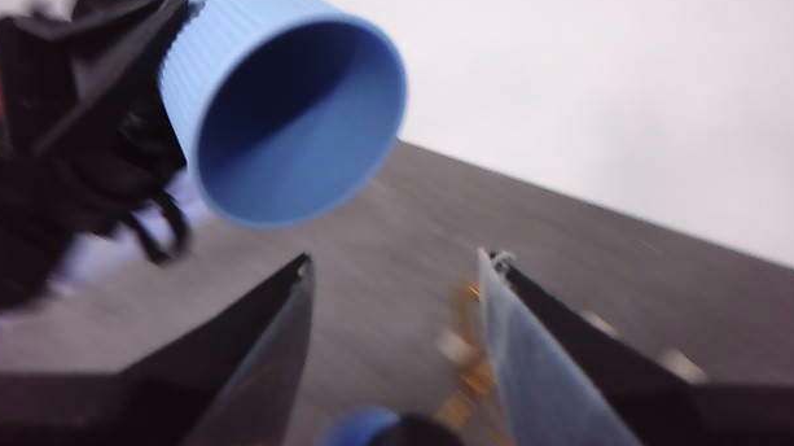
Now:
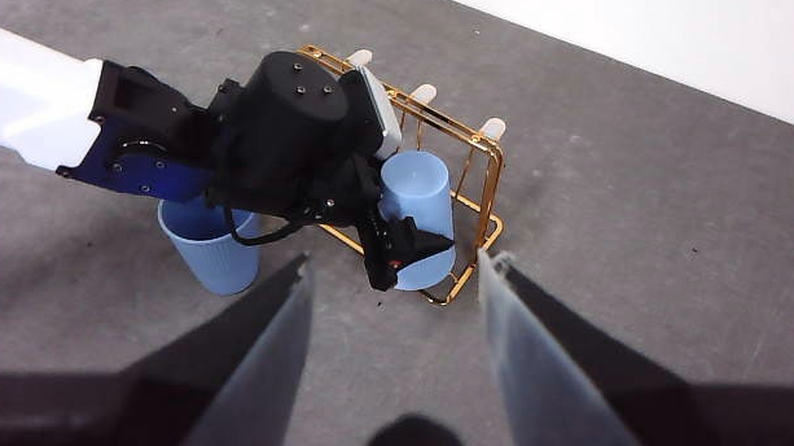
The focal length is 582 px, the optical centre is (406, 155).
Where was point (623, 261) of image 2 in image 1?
out of view
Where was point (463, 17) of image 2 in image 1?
[633, 231]
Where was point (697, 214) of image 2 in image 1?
out of view
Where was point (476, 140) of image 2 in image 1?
hidden
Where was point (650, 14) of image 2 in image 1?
out of view
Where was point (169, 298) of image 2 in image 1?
out of view
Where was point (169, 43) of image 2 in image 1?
[346, 264]
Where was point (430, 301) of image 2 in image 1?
out of view
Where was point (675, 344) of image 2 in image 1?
out of view
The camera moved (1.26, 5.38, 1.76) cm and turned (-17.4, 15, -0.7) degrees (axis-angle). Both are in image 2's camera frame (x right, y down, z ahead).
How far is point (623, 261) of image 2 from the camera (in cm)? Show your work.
Match in image 1: out of view, so can't triangulate
Depth ≈ 61.9 cm
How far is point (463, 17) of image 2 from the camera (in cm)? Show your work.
Match in image 1: (633, 231)
Lens distortion: small
With the camera's turn undone = (633, 231) rotated by (17.4, -15, 0.7) degrees = (470, 54)
Shift in y = 54 - 17 = 37 px
Pixels from centre = 54 - 155 = -101 px
Depth = (focal length * move down - pixels from centre * move ahead) / shift = (582 * 5.38 - (-101) * 1.76) / 37 = (3131.16 - (-177.76)) / 37 = 3308.92 / 37 = 89.4 cm
